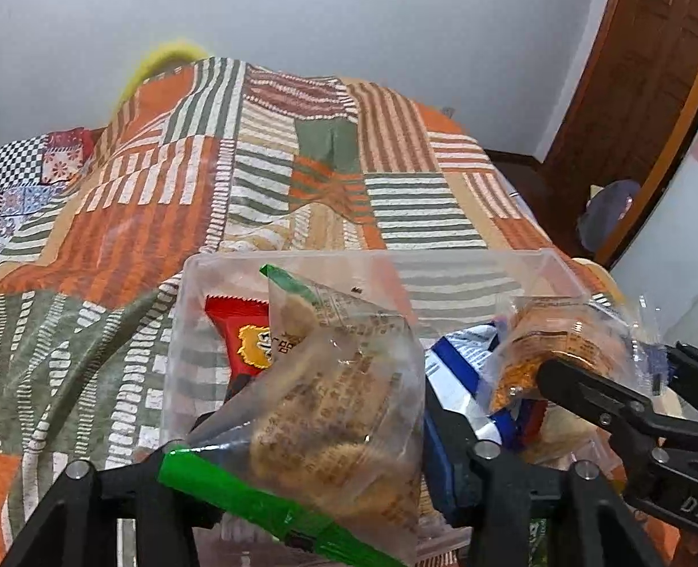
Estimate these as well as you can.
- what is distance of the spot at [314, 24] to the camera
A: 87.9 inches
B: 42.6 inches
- B
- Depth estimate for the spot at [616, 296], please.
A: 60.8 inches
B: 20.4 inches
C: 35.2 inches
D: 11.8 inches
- D
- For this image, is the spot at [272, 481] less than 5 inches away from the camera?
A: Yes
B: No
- A
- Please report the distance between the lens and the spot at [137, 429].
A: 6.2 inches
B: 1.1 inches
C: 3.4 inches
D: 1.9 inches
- A
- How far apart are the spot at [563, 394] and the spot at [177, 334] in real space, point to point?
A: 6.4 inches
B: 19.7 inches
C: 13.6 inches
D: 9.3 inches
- A
